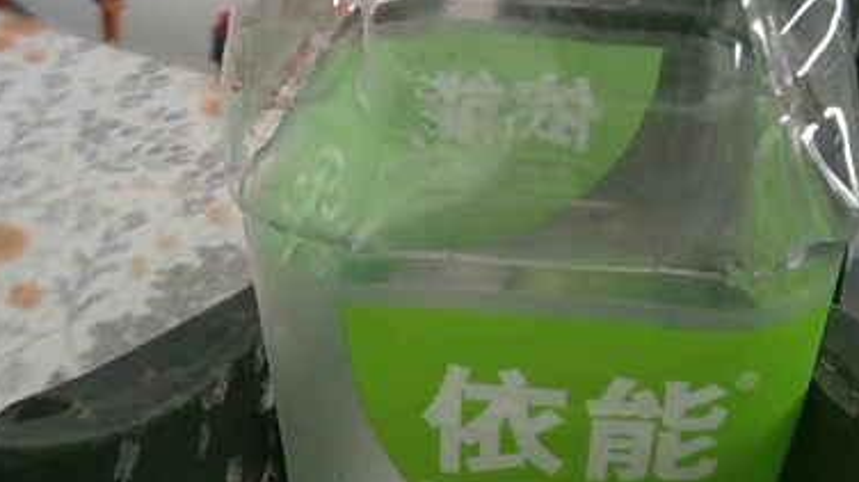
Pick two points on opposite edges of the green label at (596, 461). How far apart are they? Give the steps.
Real size ≈ 3.5 cm
Edges: (391, 460), (779, 462)
Size in pixels = √((779 - 391)² + (462 - 460)²) = 388 px
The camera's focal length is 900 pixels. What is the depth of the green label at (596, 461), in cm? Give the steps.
Depth = focal length · real size / size in pixels = 900 · 3.5 / 388 = 8.1 cm
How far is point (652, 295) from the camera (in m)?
0.070
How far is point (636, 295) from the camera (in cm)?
6.9
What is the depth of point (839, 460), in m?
0.078
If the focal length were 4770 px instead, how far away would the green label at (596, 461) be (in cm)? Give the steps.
Depth = focal length · real size / size in pixels = 4770 · 3.5 / 388 = 43.0 cm
